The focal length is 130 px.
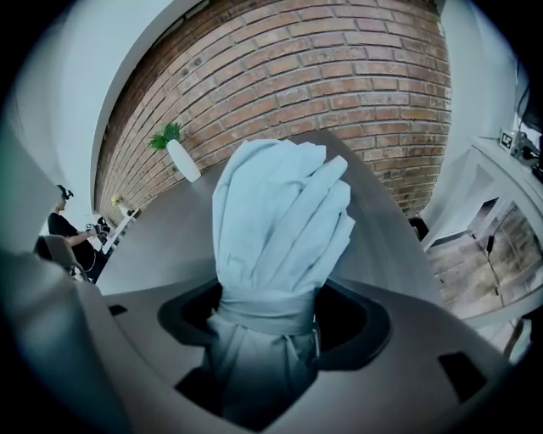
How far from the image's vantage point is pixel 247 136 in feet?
1.625

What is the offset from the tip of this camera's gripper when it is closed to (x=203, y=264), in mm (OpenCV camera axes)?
(-99, 27, 69)

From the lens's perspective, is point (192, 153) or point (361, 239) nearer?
point (361, 239)

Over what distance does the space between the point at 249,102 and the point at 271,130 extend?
13.8 centimetres

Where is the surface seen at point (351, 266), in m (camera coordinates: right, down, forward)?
(0.080, 0.053, 0.109)

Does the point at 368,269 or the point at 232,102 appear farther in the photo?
the point at 232,102

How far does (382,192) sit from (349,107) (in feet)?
1.427

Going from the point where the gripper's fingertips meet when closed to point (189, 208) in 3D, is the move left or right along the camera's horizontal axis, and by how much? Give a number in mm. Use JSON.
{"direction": "left", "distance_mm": 236}

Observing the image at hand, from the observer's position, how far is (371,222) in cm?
13.1

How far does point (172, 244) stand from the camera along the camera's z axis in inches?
9.69

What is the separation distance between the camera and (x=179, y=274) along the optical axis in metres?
0.178

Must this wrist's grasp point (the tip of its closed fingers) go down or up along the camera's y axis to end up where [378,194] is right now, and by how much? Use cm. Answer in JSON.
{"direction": "up", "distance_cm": 8.0}

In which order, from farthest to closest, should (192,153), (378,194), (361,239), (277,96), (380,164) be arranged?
(192,153)
(380,164)
(277,96)
(378,194)
(361,239)

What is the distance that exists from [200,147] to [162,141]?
18.5 centimetres

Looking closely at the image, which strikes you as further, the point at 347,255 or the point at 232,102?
the point at 232,102

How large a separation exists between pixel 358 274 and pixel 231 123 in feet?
2.022

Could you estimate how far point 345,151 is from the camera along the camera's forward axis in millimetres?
261

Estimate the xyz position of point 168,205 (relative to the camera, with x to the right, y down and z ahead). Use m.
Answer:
(-0.448, -0.033, 0.466)

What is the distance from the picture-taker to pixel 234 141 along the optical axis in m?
0.516

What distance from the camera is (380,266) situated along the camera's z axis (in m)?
0.096

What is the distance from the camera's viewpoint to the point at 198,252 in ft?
0.654

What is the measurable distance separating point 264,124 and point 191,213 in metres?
0.426

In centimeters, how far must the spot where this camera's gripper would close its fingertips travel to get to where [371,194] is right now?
17.9

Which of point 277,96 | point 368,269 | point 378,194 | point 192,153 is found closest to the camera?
point 368,269

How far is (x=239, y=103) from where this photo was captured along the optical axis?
399 millimetres

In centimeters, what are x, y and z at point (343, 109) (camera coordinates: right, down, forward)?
(26.8, -38.7, 36.1)

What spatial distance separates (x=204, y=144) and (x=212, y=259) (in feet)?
1.935
